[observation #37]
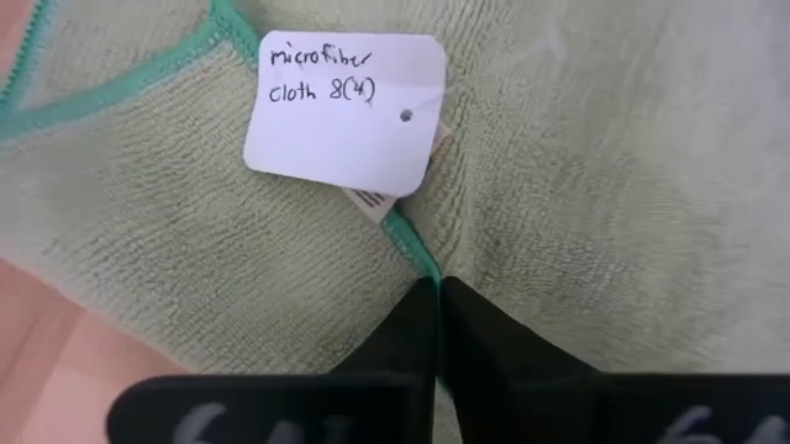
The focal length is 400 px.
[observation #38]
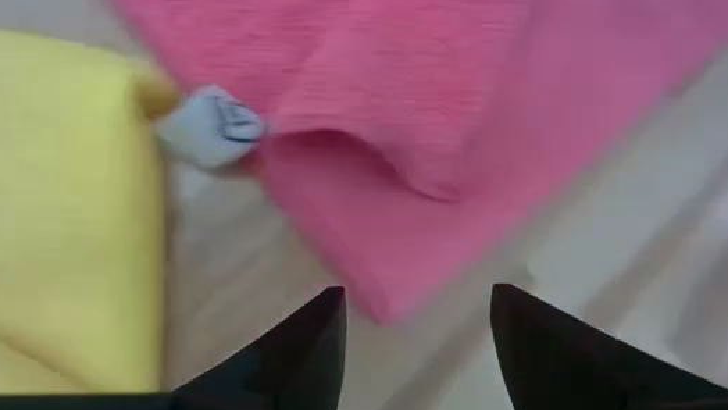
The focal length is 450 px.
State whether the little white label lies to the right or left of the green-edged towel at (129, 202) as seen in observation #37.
right
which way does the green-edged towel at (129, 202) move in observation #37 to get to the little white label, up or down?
up
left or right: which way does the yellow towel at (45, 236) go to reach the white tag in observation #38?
right
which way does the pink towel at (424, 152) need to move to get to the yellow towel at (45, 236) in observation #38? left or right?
left
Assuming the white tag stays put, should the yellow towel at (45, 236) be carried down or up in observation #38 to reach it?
up
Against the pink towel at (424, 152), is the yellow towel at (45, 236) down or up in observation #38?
down
